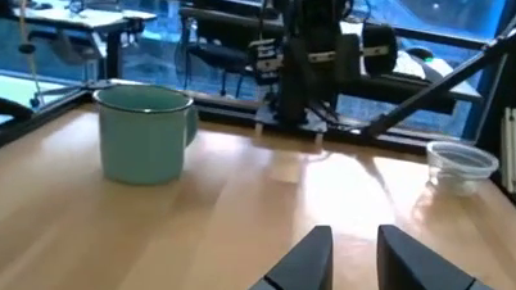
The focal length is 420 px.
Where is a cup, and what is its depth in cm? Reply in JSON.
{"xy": [149, 117], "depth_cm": 45.6}
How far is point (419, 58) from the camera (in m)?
1.308
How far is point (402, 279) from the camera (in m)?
0.079
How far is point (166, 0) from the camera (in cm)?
306.6
